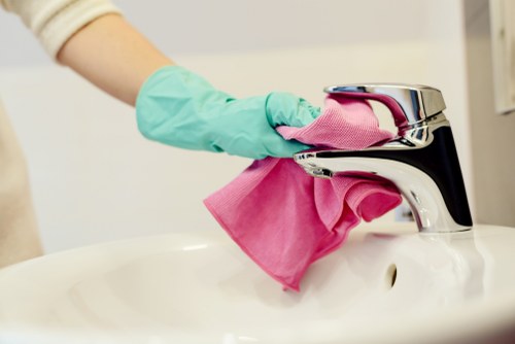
Input: Before I do anything, I need to know how wide the faucet lever handle @ 398,99 is. Use cm.
Output: 4.2cm.
Input: The faucet lever handle @ 398,99 — real length? Use cm.
Output: 12.1cm.
